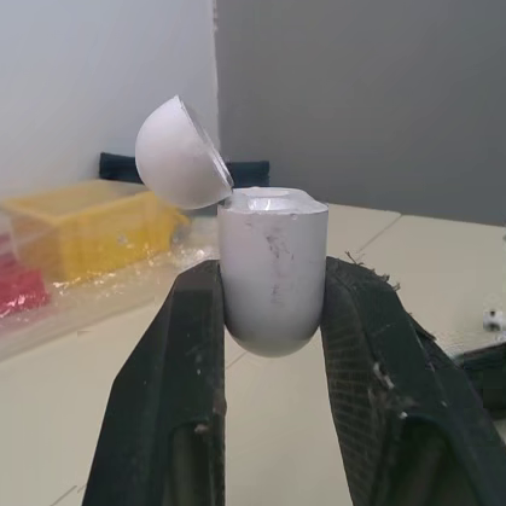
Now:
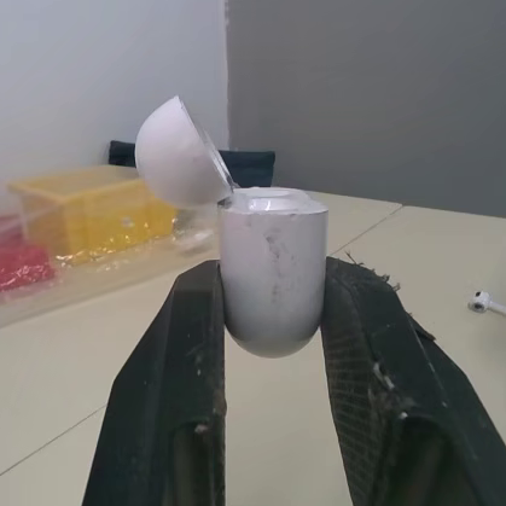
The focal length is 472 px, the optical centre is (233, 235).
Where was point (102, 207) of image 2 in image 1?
[97, 228]
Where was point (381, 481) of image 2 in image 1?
on the gripper
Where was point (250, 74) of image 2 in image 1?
[240, 83]
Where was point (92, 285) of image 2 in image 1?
[91, 312]
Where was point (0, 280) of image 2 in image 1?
out of view
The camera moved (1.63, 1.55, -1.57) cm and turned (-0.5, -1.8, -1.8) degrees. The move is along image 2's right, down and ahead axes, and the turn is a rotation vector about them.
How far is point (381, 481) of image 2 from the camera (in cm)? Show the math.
In image 1: it moves with the camera, so can't triangulate
Depth by eye ≈ 6.3 cm
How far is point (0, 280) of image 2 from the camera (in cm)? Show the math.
In image 1: out of view, so can't triangulate
Depth by eye ≈ 44.4 cm
